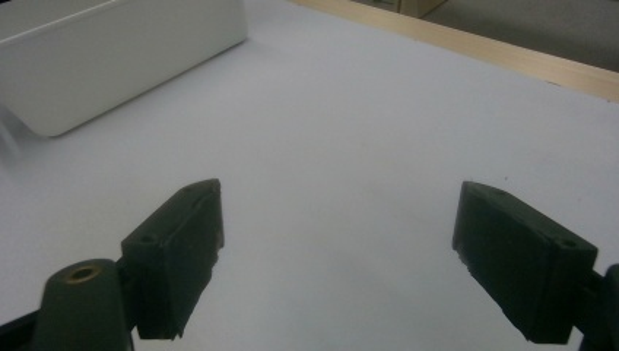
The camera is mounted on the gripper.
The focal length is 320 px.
Input: Depth reading at the bin @ x=110, y=66 in millimetres?
Output: 312
Input: Find out if point x=218, y=288 is farther than 100 millimeters from the camera
Reply YES or NO.
Output: YES
Input: In this picture, how far from the camera is point x=151, y=179 in millimetres?
Output: 271
Input: For the log: distance between point x=218, y=288 and the bin @ x=110, y=66 in millimetres?
Output: 252
Input: Work out how far point x=502, y=288 is from point x=151, y=179. Give it in millimetres.
Output: 267
Input: Point x=502, y=288 or point x=532, y=179, which one's closer?
Output: point x=502, y=288
